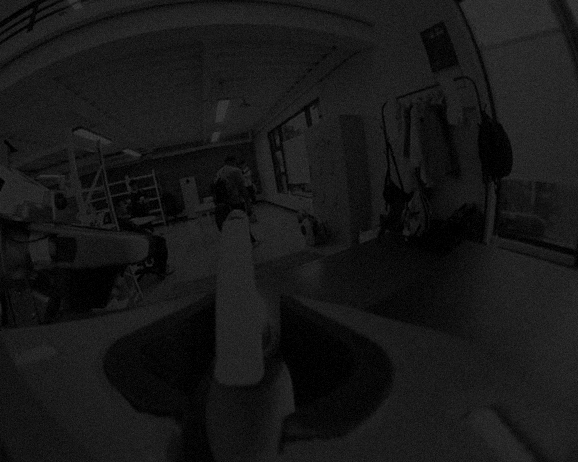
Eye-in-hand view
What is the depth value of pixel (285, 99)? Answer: 3.51 metres
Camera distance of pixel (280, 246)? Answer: 3.08 metres
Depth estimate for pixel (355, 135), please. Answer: 2.28 metres
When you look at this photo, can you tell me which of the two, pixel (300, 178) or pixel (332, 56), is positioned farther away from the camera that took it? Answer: Pixel (300, 178)
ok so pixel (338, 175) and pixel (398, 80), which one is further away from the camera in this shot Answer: Pixel (338, 175)
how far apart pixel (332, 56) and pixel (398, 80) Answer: 1.13 metres
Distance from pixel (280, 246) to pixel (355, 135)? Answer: 1.95 metres
